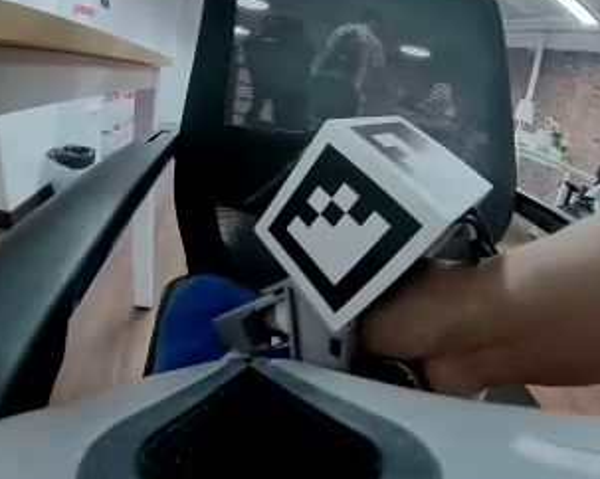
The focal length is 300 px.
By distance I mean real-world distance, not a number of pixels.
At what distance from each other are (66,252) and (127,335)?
34.33 inches

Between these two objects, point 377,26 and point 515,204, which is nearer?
point 377,26

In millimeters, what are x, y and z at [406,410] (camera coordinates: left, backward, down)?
(-30, -76, 46)

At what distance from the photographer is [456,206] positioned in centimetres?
11.0

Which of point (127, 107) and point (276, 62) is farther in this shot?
point (127, 107)

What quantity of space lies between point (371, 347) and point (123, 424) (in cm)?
11.0

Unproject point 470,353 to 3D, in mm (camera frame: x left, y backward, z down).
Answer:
(-77, -126, 50)

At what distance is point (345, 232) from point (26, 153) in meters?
1.562

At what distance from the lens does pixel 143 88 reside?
491mm

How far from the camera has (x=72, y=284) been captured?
83mm

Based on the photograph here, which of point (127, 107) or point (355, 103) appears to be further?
point (127, 107)

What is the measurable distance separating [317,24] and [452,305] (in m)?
0.377

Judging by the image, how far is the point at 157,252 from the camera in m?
1.198

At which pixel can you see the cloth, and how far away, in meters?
(197, 317), 0.233 meters

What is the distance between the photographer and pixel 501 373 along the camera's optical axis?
11.9 centimetres

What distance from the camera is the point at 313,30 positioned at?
1.111 feet

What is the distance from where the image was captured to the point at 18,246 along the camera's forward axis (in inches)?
3.23

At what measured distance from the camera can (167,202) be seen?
63.84 inches
